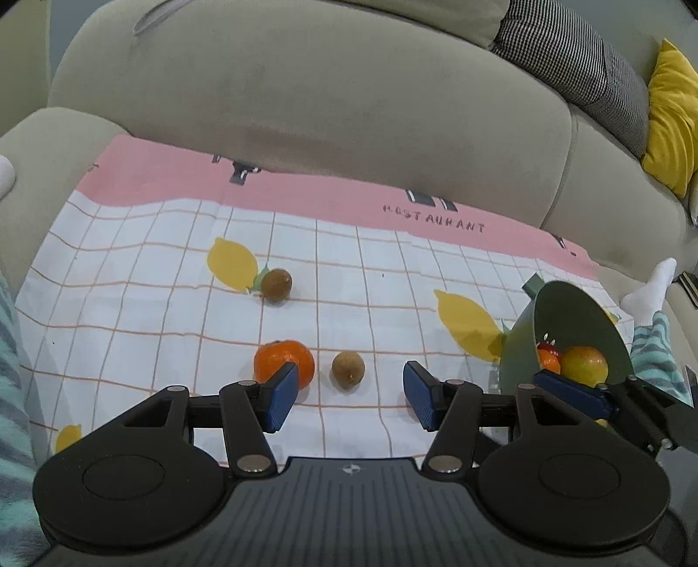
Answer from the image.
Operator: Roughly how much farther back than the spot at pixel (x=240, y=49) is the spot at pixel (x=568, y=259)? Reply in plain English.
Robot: Estimated 5.7 inches.
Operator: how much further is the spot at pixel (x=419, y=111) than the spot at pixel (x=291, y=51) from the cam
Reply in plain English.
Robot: 2.6 inches farther.
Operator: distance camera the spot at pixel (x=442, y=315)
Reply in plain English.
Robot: It's roughly 12.6 inches from the lens.
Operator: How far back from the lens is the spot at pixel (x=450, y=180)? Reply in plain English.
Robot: 19.1 inches from the camera.
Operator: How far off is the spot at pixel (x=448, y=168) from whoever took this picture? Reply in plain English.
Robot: Maybe 18.7 inches.
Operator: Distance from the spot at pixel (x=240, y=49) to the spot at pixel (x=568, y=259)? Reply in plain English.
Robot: The distance is about 24.8 inches.
